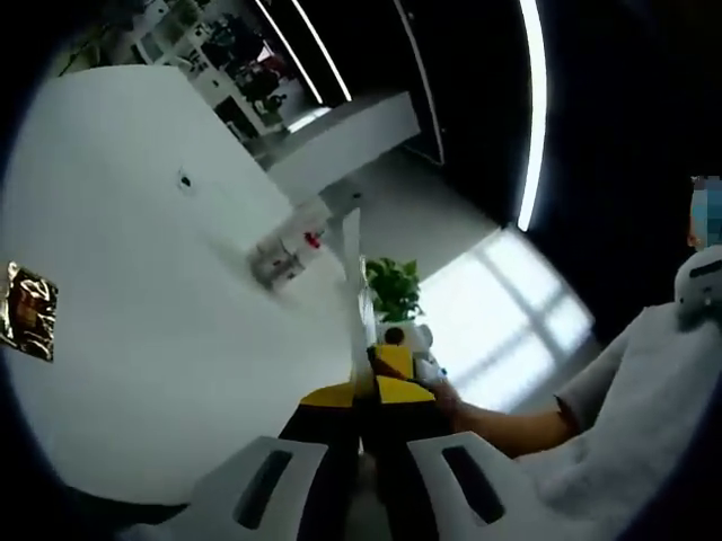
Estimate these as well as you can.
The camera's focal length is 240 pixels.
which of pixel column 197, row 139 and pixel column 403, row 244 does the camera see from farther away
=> pixel column 403, row 244
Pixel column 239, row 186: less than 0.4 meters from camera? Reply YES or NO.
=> NO
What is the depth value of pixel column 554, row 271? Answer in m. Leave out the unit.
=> 2.07
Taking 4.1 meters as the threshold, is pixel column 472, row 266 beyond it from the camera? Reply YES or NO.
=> NO
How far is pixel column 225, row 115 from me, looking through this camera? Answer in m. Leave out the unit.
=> 1.75
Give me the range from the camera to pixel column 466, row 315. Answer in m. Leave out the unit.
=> 2.23
